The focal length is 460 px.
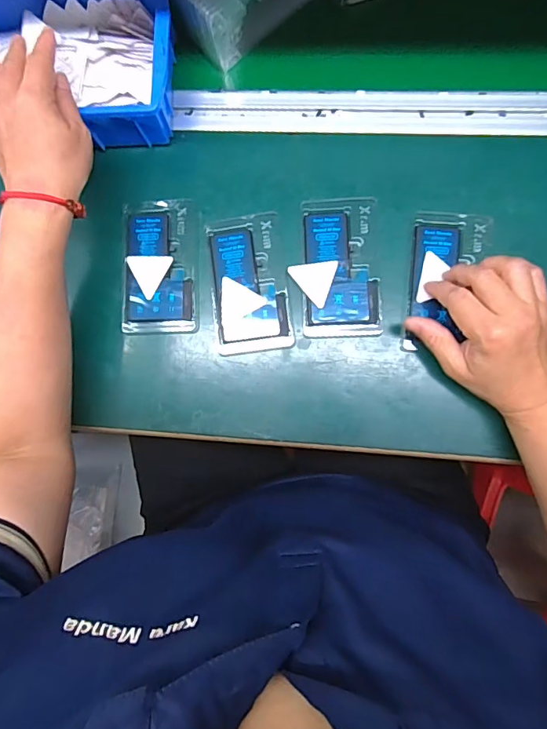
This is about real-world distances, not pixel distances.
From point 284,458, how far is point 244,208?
0.296 meters

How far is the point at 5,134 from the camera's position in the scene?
13.17 inches

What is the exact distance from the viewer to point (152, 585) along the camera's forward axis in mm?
273

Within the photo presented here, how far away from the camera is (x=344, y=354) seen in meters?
0.418

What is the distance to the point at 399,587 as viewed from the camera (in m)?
0.268

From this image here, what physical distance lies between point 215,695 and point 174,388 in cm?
26.7

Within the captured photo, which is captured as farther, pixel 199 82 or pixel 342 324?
pixel 199 82

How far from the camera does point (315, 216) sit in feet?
1.369

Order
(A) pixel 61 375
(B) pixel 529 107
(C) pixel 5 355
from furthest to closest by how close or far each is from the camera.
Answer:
(B) pixel 529 107 → (A) pixel 61 375 → (C) pixel 5 355

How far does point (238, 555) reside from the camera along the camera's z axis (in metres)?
0.295

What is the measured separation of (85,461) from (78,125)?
0.909 meters

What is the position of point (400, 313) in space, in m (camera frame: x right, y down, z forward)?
(0.115, -0.047, 0.414)

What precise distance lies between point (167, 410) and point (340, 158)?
289mm

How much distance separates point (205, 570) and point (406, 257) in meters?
0.303

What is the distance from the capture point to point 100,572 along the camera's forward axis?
0.280 metres

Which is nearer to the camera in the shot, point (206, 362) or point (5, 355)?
point (5, 355)

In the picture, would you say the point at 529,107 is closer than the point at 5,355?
No

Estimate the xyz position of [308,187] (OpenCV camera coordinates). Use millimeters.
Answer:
(32, -168, 422)

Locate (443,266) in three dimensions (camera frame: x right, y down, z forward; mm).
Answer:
(150, -88, 404)

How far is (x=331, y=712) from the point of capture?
0.642 ft

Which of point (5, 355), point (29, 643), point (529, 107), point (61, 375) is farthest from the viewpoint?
point (529, 107)

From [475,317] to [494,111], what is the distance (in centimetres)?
22.1

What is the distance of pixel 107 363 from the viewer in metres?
0.439
